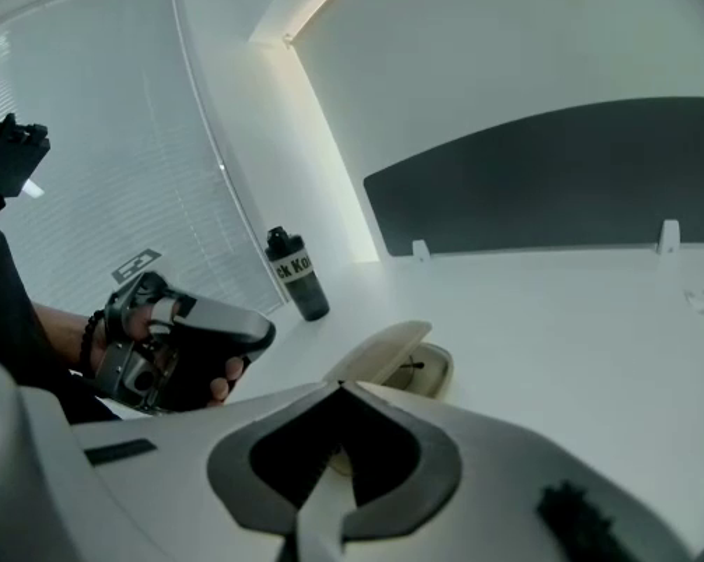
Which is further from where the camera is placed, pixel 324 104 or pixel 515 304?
pixel 324 104

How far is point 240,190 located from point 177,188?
0.609ft

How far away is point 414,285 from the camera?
0.429 m

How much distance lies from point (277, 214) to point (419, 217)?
17.16 inches

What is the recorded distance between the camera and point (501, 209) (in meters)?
0.347

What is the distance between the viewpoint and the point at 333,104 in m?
0.615

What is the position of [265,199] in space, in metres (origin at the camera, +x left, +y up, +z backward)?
(0.274, 0.259, -0.609)

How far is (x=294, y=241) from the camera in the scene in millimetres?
405

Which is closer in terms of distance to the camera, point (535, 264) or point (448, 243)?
point (535, 264)

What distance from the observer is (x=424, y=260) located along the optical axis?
0.521m

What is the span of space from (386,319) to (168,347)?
0.311 metres

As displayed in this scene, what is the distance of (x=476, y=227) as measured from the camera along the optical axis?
401mm

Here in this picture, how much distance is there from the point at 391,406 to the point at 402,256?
0.527 m

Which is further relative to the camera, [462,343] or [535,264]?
[535,264]

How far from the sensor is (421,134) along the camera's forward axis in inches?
19.98

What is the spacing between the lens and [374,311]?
1.325ft

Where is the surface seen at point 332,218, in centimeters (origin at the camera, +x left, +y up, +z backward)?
(7.2, 23.3, -76.3)
